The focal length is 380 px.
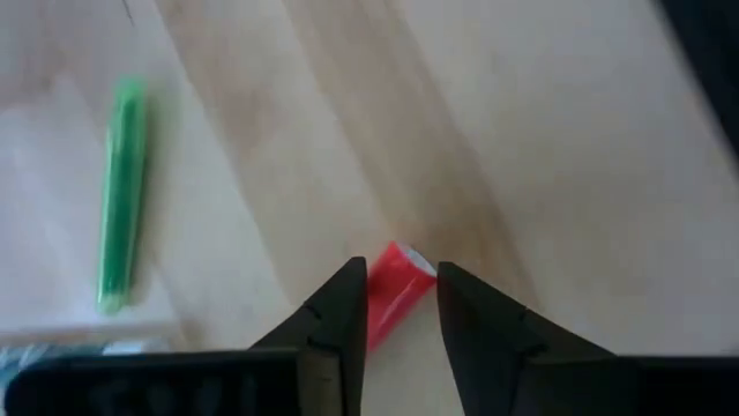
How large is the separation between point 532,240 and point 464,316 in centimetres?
5.1

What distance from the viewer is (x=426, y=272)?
12.1 centimetres

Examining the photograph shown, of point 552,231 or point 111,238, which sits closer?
point 552,231

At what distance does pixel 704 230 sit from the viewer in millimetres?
110

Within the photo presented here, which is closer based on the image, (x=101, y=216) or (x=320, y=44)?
(x=320, y=44)

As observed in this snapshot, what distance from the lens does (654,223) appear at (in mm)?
113

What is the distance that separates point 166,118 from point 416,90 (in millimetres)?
96

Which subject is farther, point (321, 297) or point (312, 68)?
point (312, 68)

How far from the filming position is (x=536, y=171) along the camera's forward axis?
0.118 m

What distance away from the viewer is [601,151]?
0.376 ft

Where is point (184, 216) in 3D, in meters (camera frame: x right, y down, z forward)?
(-0.073, 0.002, 0.144)

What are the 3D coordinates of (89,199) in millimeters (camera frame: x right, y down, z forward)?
(-116, -5, 152)

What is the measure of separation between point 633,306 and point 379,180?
8.9 centimetres

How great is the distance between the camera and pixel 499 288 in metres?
0.123

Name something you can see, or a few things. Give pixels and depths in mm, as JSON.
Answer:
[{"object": "pink-red marker", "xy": [390, 294], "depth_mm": 120}]

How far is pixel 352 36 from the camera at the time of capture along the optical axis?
0.127 metres

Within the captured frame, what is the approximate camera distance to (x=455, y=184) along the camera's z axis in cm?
12.4

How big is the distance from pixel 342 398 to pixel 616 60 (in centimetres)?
12.1
